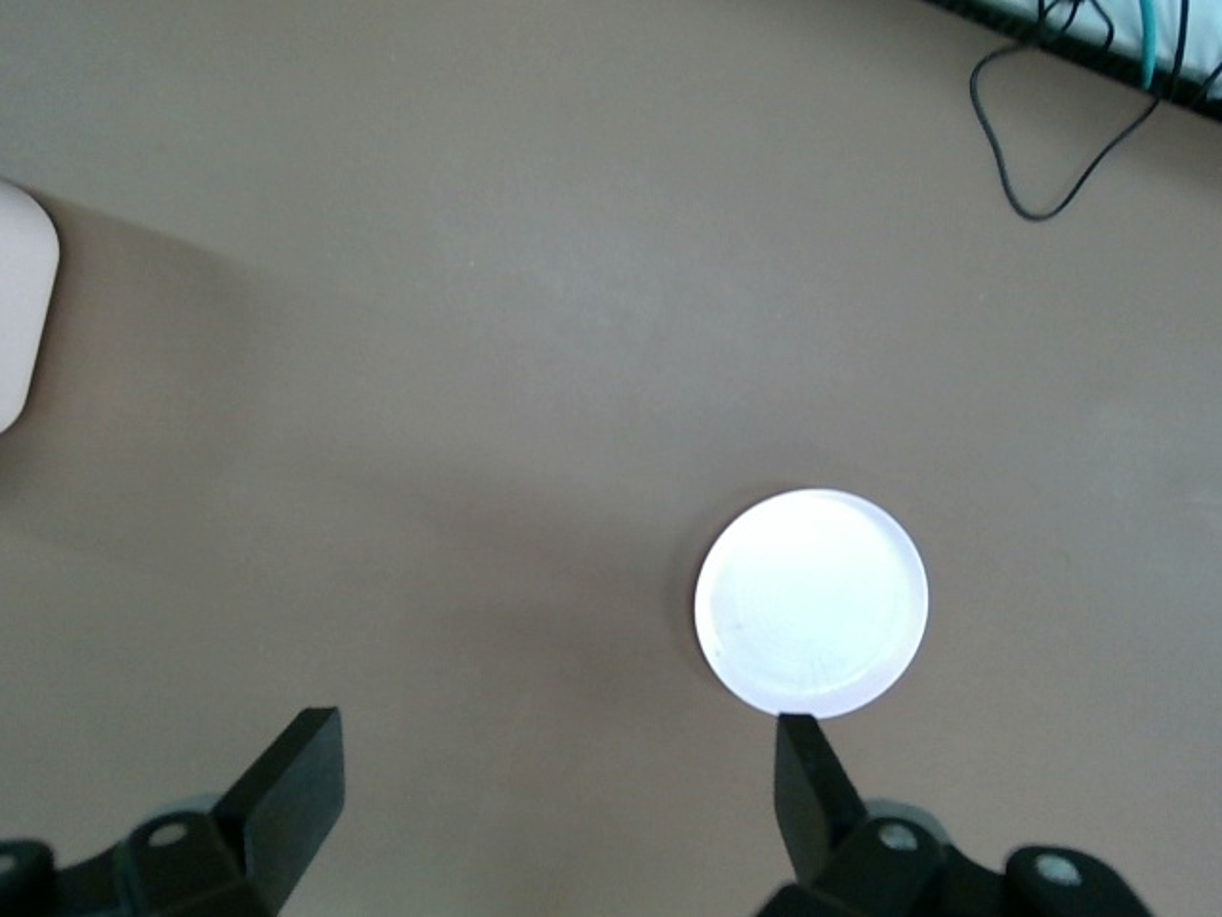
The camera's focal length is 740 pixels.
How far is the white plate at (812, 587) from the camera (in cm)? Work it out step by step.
Actual size ≈ 18.5 cm
Edges: (695, 603), (927, 603)
Size in pixels = 927 − 695 = 232 px
Depth = focal length × actual size ÷ size in pixels = 740 × 18.5 ÷ 232 = 59.0 cm
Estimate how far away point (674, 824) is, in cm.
61.7
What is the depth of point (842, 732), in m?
0.612
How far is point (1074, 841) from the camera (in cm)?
62.5
